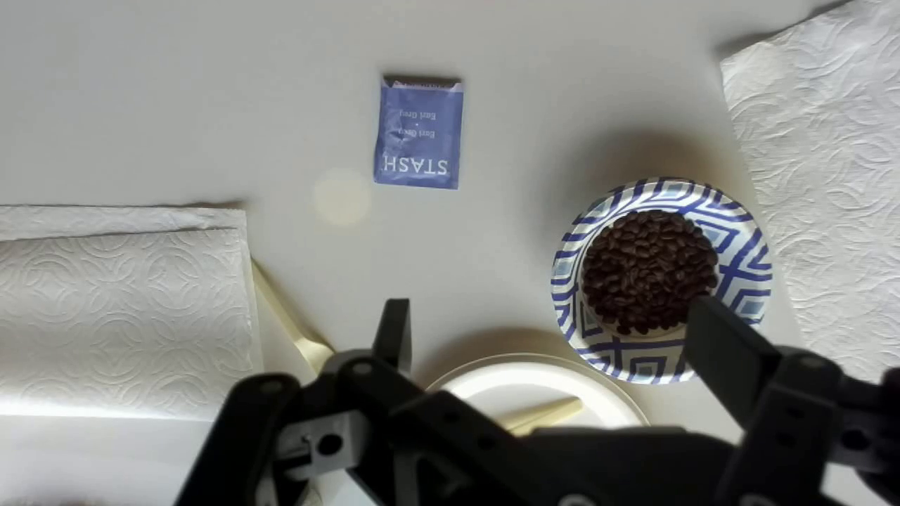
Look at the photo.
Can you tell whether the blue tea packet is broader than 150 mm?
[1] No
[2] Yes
[1] No
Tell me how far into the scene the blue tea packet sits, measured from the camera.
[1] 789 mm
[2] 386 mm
[2] 386 mm
